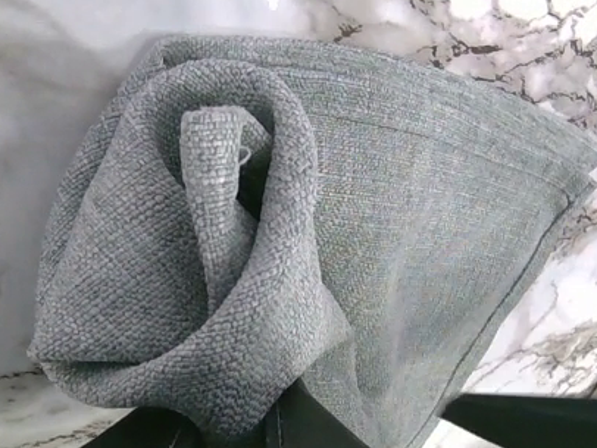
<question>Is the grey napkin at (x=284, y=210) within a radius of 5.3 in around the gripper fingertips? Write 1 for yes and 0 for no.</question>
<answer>1</answer>
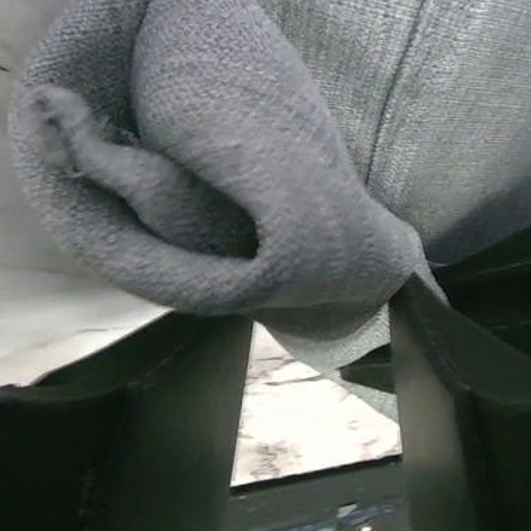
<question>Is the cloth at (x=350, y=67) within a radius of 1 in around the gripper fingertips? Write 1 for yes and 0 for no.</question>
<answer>0</answer>
